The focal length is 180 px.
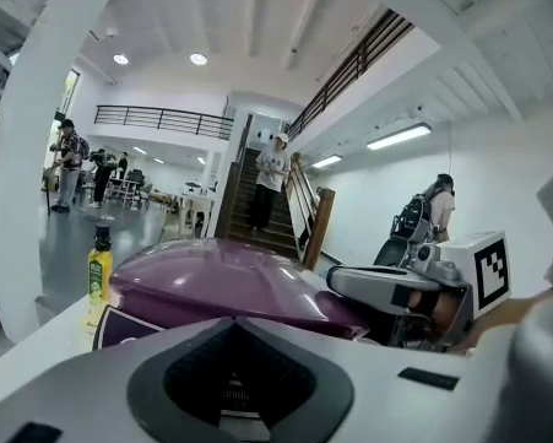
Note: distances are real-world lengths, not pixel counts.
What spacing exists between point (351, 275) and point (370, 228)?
3.69 m

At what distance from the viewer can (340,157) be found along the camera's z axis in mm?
4034

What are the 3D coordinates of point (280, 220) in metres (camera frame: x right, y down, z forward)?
(0.077, -0.024, 3.748)

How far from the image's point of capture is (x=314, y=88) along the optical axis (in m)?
6.15

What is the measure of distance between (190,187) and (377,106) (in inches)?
190.70

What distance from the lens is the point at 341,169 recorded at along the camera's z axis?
481.5cm

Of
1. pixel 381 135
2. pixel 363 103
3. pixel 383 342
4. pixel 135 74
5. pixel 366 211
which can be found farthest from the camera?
pixel 135 74

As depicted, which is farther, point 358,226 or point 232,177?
point 358,226

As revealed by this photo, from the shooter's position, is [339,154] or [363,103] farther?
[339,154]

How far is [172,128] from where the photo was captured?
5389 mm

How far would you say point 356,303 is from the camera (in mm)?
175

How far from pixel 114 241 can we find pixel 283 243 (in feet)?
8.63

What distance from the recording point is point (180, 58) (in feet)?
15.68

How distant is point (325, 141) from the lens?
383.0 cm

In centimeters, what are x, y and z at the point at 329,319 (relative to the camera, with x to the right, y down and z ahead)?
(4.7, 8.2, 14.9)

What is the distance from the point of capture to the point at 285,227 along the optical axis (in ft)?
11.81

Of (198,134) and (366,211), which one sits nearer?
(366,211)

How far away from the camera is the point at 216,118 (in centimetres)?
571.5

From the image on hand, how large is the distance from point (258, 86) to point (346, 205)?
513.2 cm

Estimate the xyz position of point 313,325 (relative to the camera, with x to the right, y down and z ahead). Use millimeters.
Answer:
(33, 84, 143)

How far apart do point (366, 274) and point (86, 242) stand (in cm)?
277.9

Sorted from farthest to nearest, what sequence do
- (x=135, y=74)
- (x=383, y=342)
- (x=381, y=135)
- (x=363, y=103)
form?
(x=135, y=74) → (x=381, y=135) → (x=363, y=103) → (x=383, y=342)

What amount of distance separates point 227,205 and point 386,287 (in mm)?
2435
